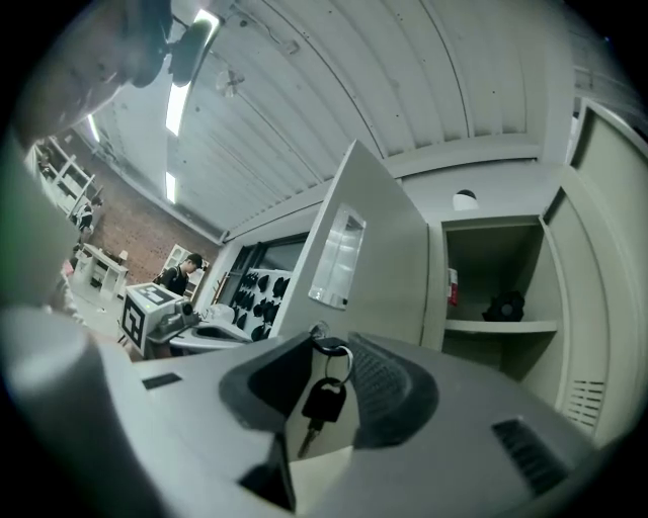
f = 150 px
### Guess how far the surface at (292, 231) is from the lens. [centimeters]
219 cm

### whats closer to the camera the surface at (421, 208) or the surface at (229, 282)
the surface at (421, 208)

### For this image, determine the depth of the surface at (276, 154). [centimeters]
140 cm

### How far back from the lens is the surface at (413, 169)? [centimeters]
99 cm

### Give me the range from the camera to the surface at (449, 241). [centimeters]
34 cm

### Estimate how far from the lens the surface at (265, 252) is. [centimeters]
286 cm

